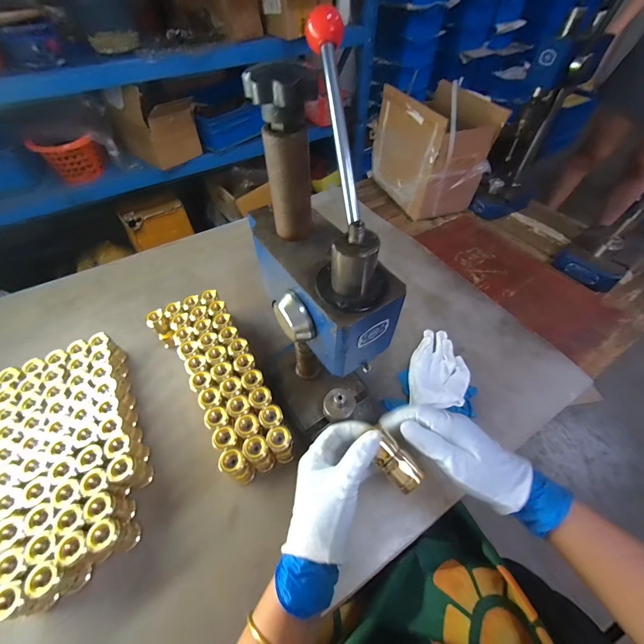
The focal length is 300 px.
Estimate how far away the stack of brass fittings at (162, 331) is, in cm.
55.1
